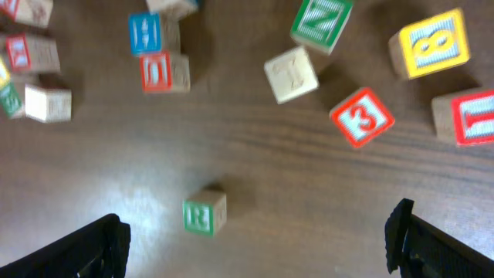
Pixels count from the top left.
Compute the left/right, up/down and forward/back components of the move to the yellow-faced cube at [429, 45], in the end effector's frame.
0.108 metres right, 0.060 metres up, 0.085 metres forward

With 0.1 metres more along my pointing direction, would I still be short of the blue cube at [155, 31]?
yes

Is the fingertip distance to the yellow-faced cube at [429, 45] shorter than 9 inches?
yes

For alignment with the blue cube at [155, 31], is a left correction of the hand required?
yes

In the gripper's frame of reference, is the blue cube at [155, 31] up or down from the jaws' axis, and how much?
0.066 metres up

